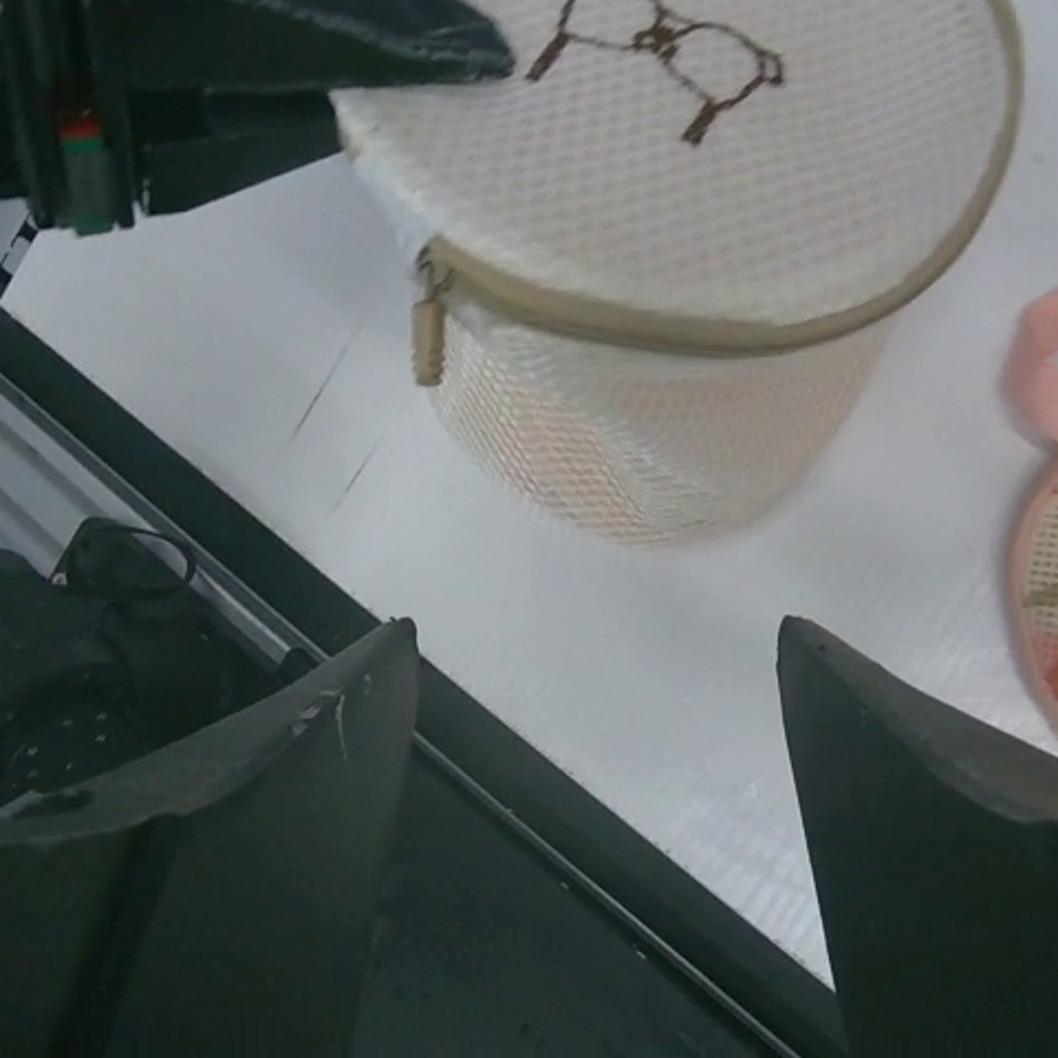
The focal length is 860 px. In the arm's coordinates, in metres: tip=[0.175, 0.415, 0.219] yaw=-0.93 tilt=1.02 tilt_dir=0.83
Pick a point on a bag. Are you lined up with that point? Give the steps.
Bag: at (668, 232)
Spot straight below the gripper: (750, 637)
Error right in the picture ≈ 0.012 m, ignoring height (the point only appears left of the landing spot because of the viewpoint)
Error up in the picture ≈ 0.077 m
Picture right, in the arm's axes = (cos(yaw), sin(yaw)) = (cos(-0.93), sin(-0.93)) = (0.598, -0.802)
Picture up, in the arm's axes = (-sin(yaw), cos(yaw)) = (0.802, 0.598)
Move = error right × picture right + error up × picture up = 0.012 × (0.598, -0.802) + 0.077 × (0.802, 0.598) = (0.069, 0.036) m
Target = tip + move = (0.175, 0.415) + (0.069, 0.036) = (0.244, 0.451) m
Distance to move = √(0.069² + 0.036²) = 0.078 m
Lined up (within 0.02 m)? 0.078 ≥ 0.02, so no
